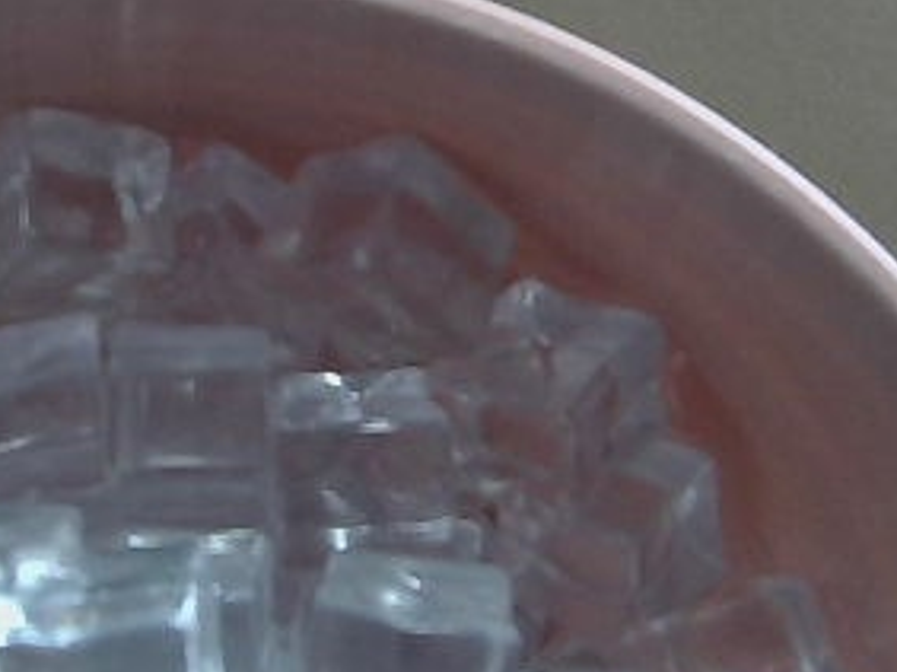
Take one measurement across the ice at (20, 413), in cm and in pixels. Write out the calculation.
Actual size ≈ 2.1 cm
Endpoints: (8, 326), (31, 494)
Size in the image = √((31 - 8)² + (494 - 326)²) = 170 px
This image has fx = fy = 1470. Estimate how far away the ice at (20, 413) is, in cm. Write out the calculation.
Distance = focal length × actual size / size in the image = 1470 × 2.1 / 170 = 18.2 cm
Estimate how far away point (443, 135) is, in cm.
17.8
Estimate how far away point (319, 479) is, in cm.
18.6
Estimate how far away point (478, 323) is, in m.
0.19
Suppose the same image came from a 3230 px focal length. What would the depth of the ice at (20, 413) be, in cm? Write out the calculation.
Distance = focal length × actual size / size in the image = 3230 × 2.1 / 170 = 39.9 cm
